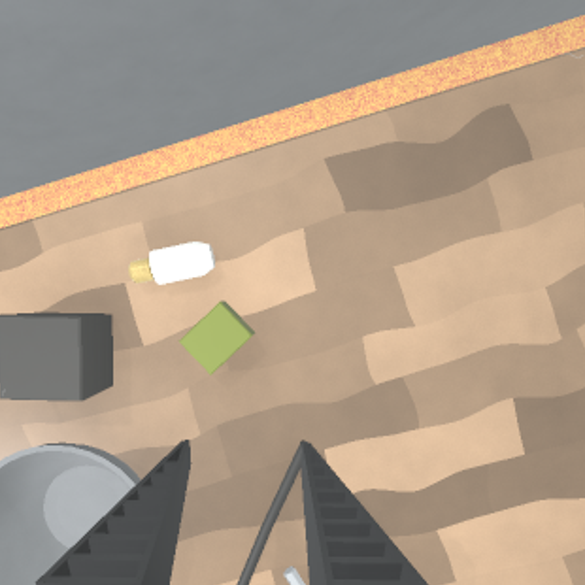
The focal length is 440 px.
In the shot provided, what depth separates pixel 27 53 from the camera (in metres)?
0.629

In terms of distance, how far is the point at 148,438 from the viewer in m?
0.254

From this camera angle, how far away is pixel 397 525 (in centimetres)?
25.7

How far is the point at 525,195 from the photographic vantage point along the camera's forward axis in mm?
264

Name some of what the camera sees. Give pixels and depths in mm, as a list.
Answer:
- block (217,336): 234 mm
- plug (174,263): 238 mm
- bowl (36,516): 244 mm

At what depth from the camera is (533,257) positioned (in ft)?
0.864

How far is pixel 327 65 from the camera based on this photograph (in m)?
0.942
